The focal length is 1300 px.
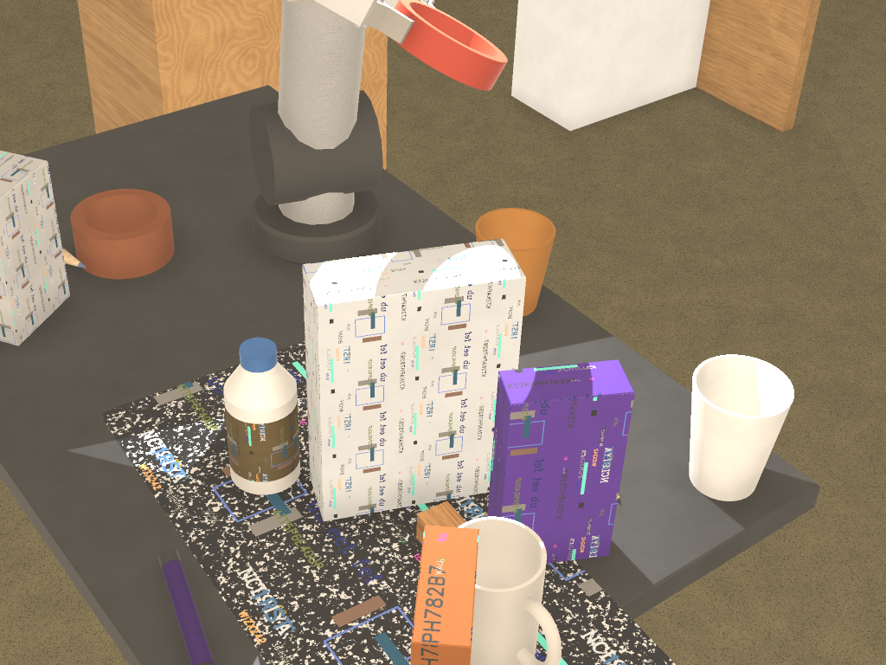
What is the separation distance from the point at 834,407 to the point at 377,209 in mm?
1100

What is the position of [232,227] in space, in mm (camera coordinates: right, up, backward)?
(-233, 116, -1440)

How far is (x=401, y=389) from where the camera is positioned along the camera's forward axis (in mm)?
1020

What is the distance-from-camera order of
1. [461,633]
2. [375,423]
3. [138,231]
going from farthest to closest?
[138,231], [375,423], [461,633]

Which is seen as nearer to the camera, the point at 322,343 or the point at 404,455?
the point at 322,343

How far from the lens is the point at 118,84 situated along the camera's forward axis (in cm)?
236.2

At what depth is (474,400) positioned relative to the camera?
3.440ft

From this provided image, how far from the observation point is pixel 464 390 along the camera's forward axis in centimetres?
103.9

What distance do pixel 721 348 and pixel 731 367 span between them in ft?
4.014

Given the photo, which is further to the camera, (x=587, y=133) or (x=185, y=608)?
(x=587, y=133)

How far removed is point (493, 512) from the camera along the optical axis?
1.038 metres

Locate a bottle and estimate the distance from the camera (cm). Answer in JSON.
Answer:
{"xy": [262, 421], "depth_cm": 105.6}

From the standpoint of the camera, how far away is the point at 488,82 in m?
0.958

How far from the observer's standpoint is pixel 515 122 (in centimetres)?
297.1

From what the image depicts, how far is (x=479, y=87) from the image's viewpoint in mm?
953

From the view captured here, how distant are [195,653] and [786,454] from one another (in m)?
1.360

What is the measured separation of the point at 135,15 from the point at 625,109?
1.258 meters

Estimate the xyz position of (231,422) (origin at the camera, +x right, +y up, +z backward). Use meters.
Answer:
(-0.174, -0.074, -1.069)
